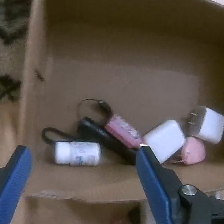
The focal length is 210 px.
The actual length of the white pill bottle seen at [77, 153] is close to 0.051 m.
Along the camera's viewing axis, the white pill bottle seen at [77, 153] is 0.215 m out.
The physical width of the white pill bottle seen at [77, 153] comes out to 0.027 m.
